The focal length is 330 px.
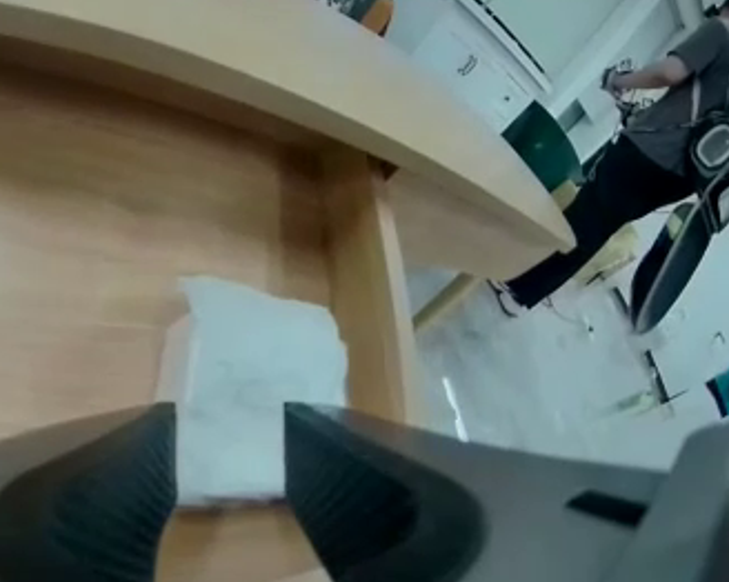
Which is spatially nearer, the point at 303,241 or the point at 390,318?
the point at 390,318

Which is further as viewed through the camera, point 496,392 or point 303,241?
point 496,392

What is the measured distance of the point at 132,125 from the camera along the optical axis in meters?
0.186

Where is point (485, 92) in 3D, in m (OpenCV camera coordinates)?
(0.804, -1.153, 1.919)

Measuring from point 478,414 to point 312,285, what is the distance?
876 millimetres

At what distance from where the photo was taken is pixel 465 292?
0.670 m

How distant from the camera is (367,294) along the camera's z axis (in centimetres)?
24.2

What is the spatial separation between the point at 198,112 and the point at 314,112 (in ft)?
0.444

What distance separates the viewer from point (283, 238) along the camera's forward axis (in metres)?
0.255

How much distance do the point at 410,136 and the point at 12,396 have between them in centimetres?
29.2

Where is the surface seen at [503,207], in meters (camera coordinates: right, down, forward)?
(0.131, -0.073, 0.318)

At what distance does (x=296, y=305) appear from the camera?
0.605ft

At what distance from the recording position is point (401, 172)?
266 millimetres

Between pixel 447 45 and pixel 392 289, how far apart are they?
191.0cm

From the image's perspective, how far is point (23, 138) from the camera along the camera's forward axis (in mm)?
126

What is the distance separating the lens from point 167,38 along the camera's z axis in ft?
0.349

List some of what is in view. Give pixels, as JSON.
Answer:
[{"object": "white pack", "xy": [258, 376]}]

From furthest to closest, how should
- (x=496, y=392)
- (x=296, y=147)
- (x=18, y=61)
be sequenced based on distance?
1. (x=496, y=392)
2. (x=296, y=147)
3. (x=18, y=61)
